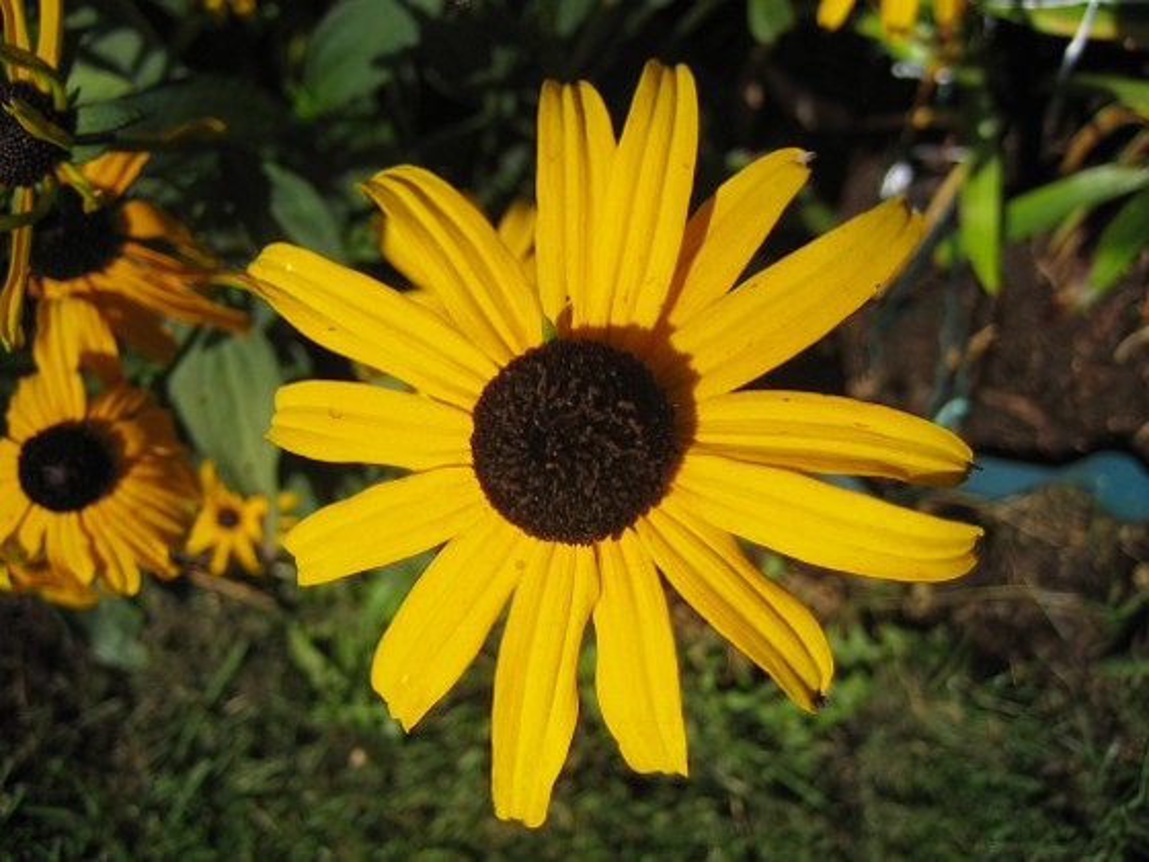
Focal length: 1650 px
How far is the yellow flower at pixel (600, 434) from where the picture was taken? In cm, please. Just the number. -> 16
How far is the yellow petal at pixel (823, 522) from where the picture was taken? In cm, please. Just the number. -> 16
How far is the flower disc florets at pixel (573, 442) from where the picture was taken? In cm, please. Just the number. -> 16
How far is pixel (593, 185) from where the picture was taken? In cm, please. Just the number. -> 17
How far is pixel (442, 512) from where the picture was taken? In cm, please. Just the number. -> 17
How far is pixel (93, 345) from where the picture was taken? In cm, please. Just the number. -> 20
